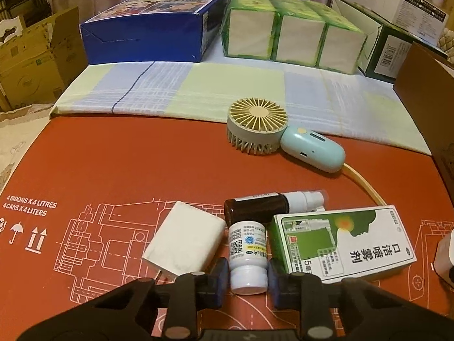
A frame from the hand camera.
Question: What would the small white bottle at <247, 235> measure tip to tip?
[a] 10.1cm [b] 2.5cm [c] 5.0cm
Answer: [c] 5.0cm

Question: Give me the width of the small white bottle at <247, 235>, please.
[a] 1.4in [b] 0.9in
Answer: [b] 0.9in

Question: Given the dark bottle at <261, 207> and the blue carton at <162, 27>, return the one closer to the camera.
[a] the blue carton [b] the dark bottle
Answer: [b] the dark bottle

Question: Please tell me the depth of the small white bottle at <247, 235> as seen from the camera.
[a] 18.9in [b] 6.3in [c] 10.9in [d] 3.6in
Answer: [b] 6.3in

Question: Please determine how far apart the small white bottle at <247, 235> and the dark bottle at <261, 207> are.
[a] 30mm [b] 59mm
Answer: [a] 30mm

